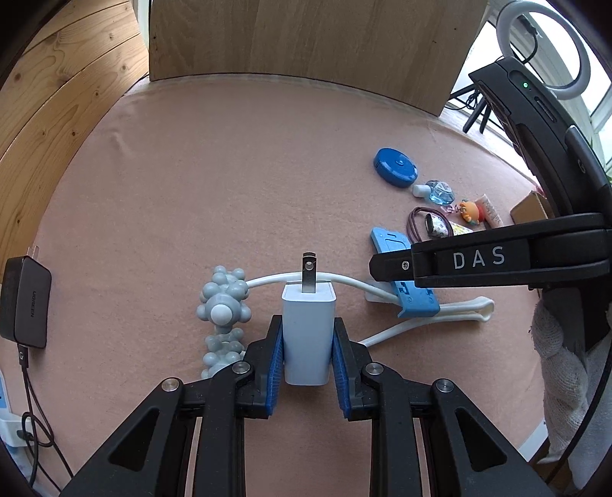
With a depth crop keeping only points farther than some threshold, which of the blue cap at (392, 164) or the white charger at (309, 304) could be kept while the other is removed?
the blue cap
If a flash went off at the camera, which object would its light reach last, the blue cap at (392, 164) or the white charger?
the blue cap
